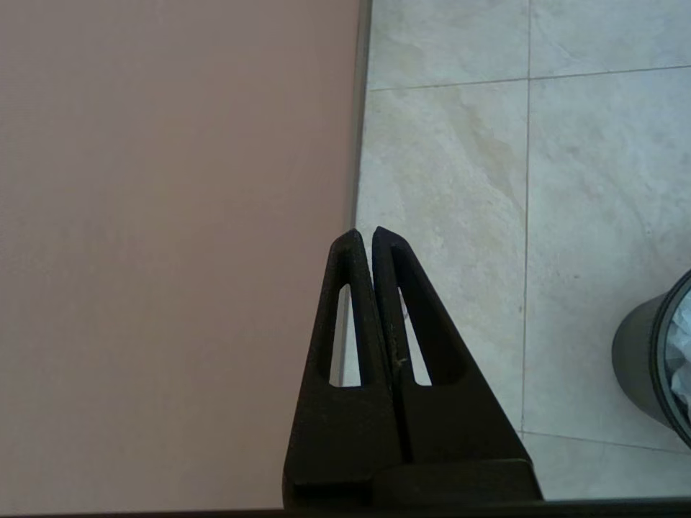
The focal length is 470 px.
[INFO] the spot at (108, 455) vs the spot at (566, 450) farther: The spot at (566, 450)
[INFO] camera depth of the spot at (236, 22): 47.4cm
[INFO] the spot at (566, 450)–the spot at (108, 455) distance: 69.0cm
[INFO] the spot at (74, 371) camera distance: 30.4cm
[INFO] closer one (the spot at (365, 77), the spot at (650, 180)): The spot at (650, 180)
